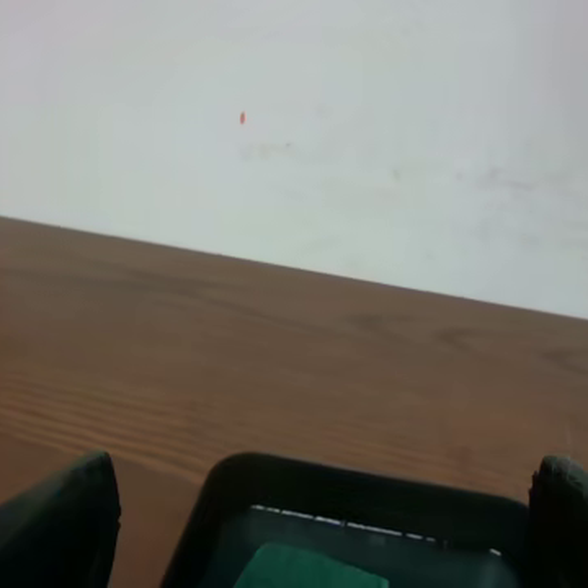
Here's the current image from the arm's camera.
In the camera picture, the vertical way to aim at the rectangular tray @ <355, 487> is down.
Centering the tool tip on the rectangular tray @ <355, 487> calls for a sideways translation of 17 millimetres to the right.
